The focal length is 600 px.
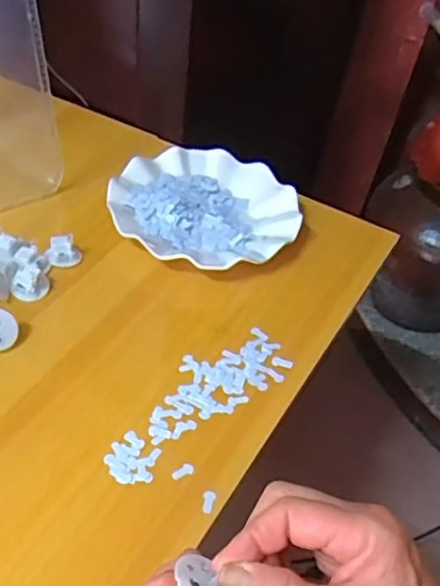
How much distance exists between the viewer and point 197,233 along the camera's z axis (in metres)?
0.611

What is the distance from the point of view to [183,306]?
0.540 m

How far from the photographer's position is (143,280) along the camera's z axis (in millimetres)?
559

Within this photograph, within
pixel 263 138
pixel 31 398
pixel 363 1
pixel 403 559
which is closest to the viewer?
pixel 403 559

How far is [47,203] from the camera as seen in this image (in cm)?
62.3

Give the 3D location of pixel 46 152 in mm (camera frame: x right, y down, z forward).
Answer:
(-187, -142, 675)

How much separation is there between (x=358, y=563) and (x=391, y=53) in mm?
1031

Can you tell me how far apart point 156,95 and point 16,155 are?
0.172 m

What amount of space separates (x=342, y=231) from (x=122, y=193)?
228 mm

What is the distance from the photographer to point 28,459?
15.62 inches

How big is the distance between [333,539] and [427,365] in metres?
0.960

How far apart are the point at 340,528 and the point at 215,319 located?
0.288 meters

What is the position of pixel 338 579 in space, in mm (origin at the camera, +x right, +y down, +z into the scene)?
(55, 130, 258)

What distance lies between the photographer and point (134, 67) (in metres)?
0.734

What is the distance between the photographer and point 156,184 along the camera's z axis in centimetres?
64.9

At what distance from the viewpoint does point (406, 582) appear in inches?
9.77

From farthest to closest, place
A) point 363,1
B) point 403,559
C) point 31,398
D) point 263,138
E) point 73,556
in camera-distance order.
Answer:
point 263,138, point 363,1, point 31,398, point 73,556, point 403,559

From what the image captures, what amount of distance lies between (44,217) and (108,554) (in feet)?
1.166

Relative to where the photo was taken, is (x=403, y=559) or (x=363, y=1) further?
(x=363, y=1)

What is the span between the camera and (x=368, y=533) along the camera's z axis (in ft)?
0.845

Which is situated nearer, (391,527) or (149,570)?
(391,527)

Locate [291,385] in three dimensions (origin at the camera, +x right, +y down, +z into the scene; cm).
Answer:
(5.7, 7.7, 48.9)

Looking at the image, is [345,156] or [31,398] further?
[345,156]
